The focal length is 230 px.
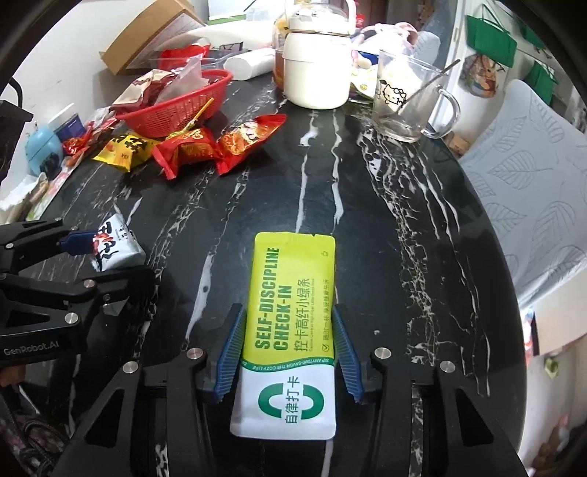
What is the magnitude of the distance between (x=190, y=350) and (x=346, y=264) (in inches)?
4.21

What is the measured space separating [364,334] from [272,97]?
36.7 centimetres

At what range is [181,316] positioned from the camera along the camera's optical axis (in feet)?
0.411

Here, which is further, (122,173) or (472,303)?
(122,173)

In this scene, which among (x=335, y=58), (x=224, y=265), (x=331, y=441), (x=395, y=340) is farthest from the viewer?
(x=335, y=58)

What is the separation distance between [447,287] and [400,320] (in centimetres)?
5.0

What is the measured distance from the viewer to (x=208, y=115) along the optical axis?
0.249 metres

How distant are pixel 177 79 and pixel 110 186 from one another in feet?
0.546

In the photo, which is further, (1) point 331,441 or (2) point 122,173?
(2) point 122,173

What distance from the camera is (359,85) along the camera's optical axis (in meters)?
0.287

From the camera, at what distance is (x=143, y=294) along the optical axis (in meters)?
0.132

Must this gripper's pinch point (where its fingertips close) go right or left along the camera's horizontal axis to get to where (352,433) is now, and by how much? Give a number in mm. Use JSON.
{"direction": "right", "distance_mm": 33}

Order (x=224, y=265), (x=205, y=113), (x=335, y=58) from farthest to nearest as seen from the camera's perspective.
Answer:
1. (x=205, y=113)
2. (x=335, y=58)
3. (x=224, y=265)

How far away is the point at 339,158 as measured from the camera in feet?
0.684

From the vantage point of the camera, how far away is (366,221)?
0.540 feet

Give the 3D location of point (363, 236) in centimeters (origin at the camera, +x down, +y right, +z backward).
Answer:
(-1.1, 5.4, -15.7)

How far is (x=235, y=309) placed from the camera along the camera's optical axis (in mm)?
110

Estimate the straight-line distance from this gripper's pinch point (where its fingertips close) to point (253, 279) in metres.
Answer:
0.029

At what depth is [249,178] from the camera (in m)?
0.191

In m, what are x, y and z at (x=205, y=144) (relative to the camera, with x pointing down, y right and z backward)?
(-0.101, -0.079, -0.187)

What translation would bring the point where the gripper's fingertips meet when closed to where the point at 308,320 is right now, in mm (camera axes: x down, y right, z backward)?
(0, 9, 15)

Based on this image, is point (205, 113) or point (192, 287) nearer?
point (192, 287)

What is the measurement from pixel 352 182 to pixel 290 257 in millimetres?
100

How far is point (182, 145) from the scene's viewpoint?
175 millimetres

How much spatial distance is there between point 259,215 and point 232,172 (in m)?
0.063

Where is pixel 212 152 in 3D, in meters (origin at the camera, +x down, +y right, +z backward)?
(-0.094, -0.073, -0.194)

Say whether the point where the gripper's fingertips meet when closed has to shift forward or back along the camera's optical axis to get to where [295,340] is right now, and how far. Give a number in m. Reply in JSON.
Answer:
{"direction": "back", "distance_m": 0.021}
